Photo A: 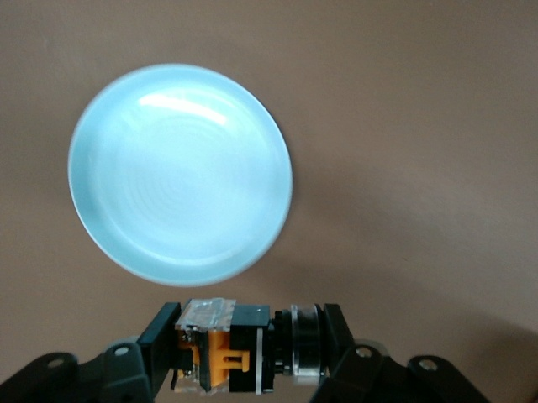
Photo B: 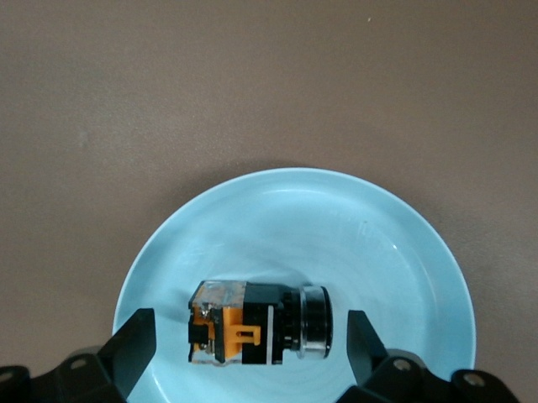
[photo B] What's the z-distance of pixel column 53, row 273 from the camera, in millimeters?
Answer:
180 millimetres.
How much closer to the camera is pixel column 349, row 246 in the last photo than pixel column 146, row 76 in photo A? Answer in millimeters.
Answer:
82 millimetres.
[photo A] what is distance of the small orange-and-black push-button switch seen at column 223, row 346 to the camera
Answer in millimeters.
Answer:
136 millimetres.
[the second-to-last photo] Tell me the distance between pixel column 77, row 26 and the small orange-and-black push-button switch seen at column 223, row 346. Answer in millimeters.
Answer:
278 millimetres.
